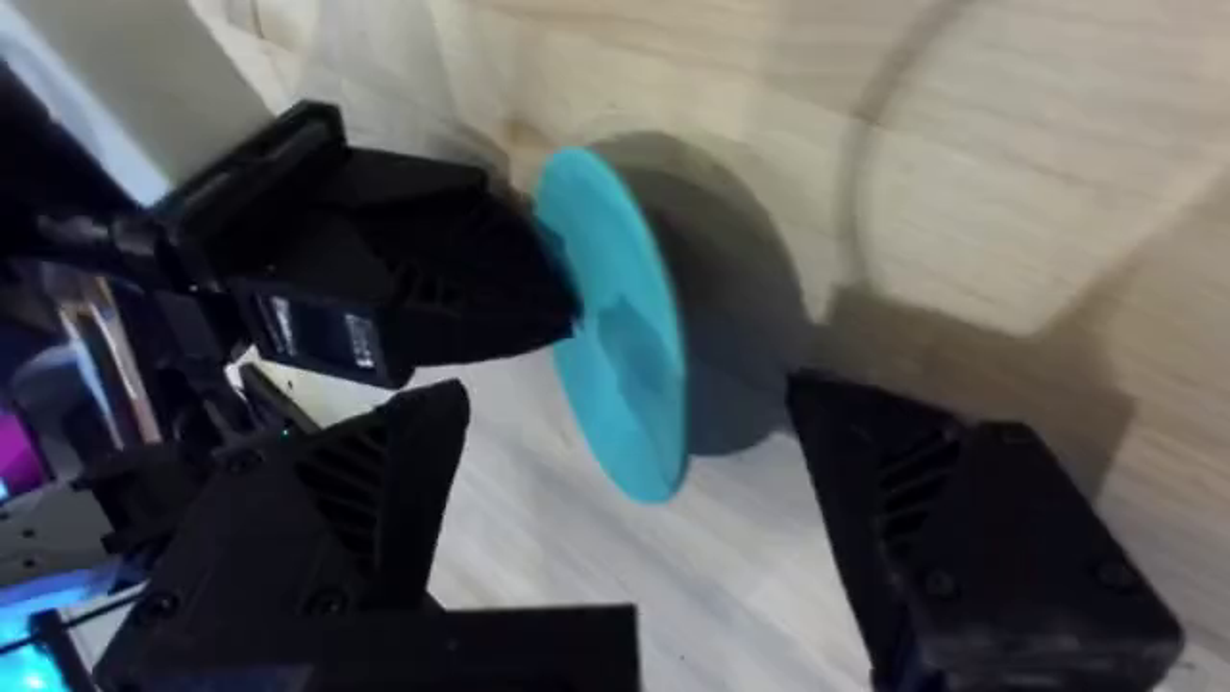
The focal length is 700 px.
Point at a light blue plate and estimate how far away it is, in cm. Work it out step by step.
Location: (621, 362)
Opposite edges: (592, 153), (640, 500)
Span in the image = √((640 - 592)² + (500 - 153)²) = 350 px
Physical span ≈ 11.0 cm
Distance from the camera = focal length · physical span / span in the image = 700 · 11.0 / 350 = 22.0 cm
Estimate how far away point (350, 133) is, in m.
0.346
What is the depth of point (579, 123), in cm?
23.7
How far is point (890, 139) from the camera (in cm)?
16.8
